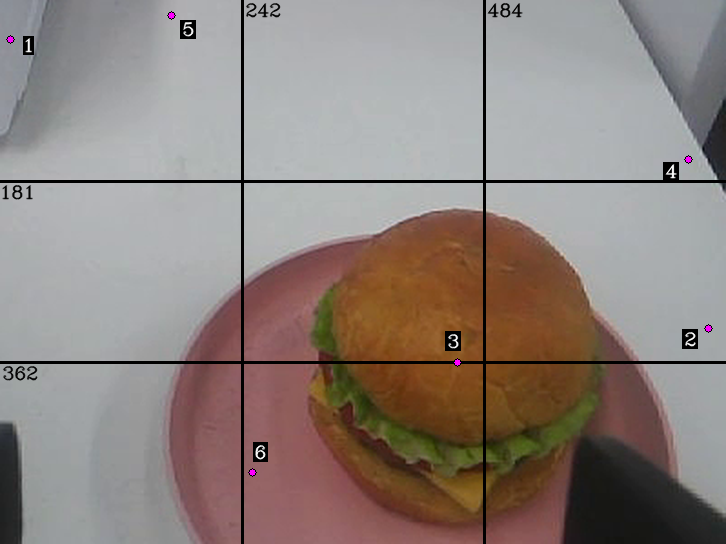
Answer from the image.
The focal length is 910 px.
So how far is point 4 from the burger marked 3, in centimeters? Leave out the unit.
27.8
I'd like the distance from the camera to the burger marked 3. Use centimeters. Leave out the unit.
31.8
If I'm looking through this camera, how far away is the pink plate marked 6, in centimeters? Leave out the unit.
37.7
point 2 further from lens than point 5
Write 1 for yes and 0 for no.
0
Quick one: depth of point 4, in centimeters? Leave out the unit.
53.0
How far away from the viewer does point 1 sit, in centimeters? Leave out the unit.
49.3
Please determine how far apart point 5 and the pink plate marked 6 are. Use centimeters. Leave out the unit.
35.4
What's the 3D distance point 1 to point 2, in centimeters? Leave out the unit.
39.5
